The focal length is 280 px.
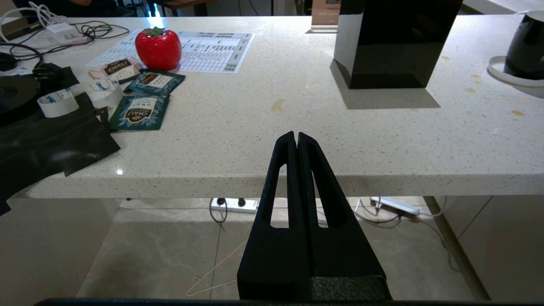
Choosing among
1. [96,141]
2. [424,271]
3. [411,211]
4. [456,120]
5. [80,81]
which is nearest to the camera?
[96,141]

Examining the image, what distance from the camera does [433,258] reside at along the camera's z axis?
3.762 feet

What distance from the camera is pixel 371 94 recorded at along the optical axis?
1.491 ft

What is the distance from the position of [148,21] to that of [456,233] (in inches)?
52.70

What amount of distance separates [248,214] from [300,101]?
0.939m

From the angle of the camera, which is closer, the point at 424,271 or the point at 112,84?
the point at 112,84

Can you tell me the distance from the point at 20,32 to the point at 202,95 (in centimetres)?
57.6

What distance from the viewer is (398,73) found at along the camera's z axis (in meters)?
0.447

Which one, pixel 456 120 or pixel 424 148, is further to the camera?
pixel 456 120

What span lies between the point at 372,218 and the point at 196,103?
109.6cm

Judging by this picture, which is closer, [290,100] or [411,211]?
[290,100]

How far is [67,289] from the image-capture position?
1006 millimetres

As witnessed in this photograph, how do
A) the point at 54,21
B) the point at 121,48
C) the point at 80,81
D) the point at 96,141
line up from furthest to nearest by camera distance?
the point at 54,21, the point at 121,48, the point at 80,81, the point at 96,141

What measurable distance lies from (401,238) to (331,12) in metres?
0.986

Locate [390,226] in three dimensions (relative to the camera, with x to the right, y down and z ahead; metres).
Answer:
(0.537, 0.318, 1.251)

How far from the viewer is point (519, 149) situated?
35.2 centimetres

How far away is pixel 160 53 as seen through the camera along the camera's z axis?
0.484 meters

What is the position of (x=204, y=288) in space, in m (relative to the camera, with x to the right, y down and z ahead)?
(-0.263, 0.510, 1.068)

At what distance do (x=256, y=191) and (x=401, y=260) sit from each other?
1060 mm

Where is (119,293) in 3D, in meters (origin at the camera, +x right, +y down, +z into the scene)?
(-0.583, 0.526, 1.052)

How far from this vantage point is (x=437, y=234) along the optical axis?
122.1cm

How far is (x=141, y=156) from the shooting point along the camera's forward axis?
34.4 centimetres

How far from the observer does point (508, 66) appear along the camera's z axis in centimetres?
48.2
